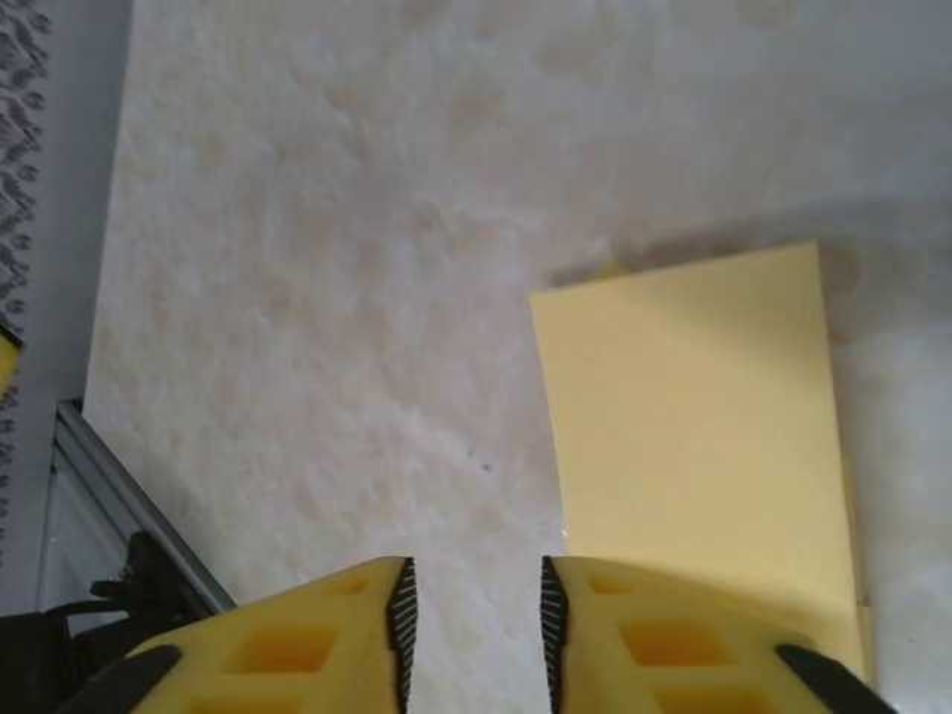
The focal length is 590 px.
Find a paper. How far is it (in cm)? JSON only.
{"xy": [689, 380], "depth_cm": 17.1}
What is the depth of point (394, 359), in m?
0.274
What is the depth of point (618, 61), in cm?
20.1
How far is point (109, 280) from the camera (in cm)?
49.1
